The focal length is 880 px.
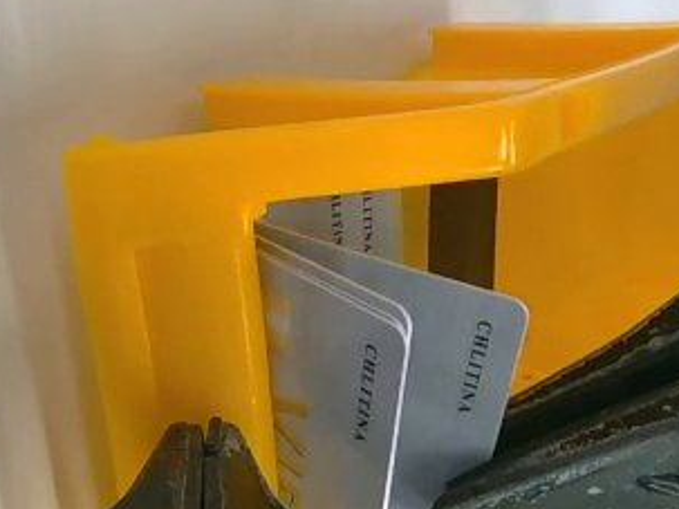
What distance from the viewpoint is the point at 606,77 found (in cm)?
15.7

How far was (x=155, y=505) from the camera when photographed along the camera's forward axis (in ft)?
0.33

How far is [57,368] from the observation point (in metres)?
0.16

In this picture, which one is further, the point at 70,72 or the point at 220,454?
the point at 70,72

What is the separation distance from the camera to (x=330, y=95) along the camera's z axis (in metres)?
0.17

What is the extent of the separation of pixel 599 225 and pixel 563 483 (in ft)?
0.46

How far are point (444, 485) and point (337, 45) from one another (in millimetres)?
116

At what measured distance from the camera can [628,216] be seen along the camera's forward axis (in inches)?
10.43

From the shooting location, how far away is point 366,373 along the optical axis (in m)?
0.14

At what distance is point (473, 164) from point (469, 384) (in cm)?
3.6

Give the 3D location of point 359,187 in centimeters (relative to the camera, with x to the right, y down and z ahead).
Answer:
(0.3, -1.0, 13.3)

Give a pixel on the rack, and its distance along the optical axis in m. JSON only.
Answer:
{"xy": [144, 288], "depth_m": 0.137}

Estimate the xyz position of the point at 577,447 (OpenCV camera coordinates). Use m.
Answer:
(0.037, 0.031, 0.143)

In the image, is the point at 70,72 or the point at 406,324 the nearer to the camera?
the point at 406,324

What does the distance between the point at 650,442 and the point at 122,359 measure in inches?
3.29

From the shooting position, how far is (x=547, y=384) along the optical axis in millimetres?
156

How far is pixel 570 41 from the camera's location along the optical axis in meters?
0.22

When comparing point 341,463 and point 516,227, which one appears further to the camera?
point 516,227
